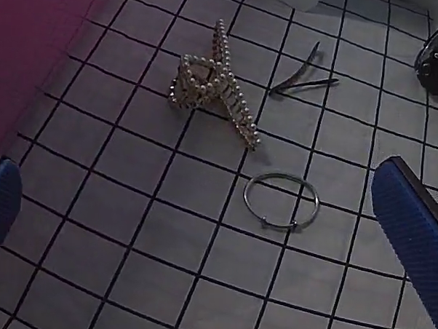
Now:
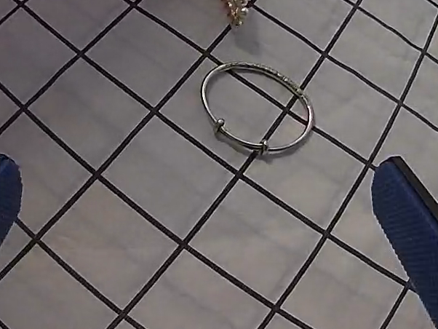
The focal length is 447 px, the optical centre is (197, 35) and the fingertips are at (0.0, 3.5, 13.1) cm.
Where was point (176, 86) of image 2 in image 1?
[226, 202]
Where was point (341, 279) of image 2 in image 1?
[364, 288]
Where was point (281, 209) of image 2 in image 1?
[316, 259]
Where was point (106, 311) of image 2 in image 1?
out of view
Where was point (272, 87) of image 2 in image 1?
[286, 183]
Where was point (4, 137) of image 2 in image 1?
[124, 272]
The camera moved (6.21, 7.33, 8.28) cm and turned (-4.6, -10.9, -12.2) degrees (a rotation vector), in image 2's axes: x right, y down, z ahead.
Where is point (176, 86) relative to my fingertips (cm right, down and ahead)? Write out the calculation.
In image 1: (226, 202)
Lens distortion: small
With the camera's turn undone = (226, 202) rotated by (4.6, 10.9, 12.2) degrees = (278, 177)
Shift in x = 278 − 176 = 102 px
Pixels from centre = 278 − 197 = 81 px
Depth = (focal length × move right − pixels from centre × move ahead) / shift = (447 × 6.21 − 81 × 8.28) / 102 = (2775.87 − 670.68) / 102 = 2105.19 / 102 = 20.6 cm
Right of the camera = (x − centre x) × depth / focal length = (176 − 197) × 20.6 / 447 = -1.0 cm
Down from the camera = (y − centre y) × depth / focal length = (86 − 35) × 20.6 / 447 = 2.4 cm
From the fingertips = (right, down, depth) − fingertips = (-1.0, 2.4, 20.6) − (0.0, 3.5, 13.1) = (-1.0, -1.1, 7.5) cm
Between the fingers? no
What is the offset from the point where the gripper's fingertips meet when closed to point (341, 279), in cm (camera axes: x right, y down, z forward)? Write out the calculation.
In image 1: (364, 288)
Lens distortion: too large to triangulate
Depth by eye ≈ 16.1 cm
Right of the camera ≈ 6.0 cm
Down from the camera ≈ 10.3 cm
From the fingertips = (right, down, depth) − fingertips = (6.0, 10.3, 16.1) − (0.0, 3.5, 13.1) = (6.0, 6.8, 3.0) cm
Between the fingers? no
